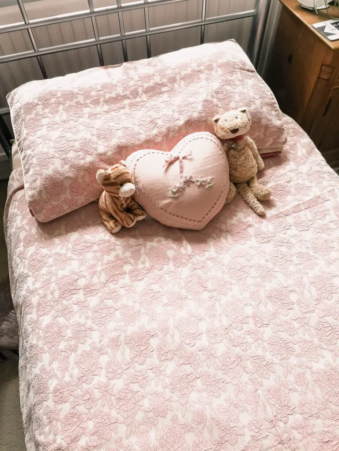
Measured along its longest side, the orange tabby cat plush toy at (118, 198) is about 0.18 m.
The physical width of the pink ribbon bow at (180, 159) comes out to 0.08 m.
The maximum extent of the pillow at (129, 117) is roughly 0.73 m.
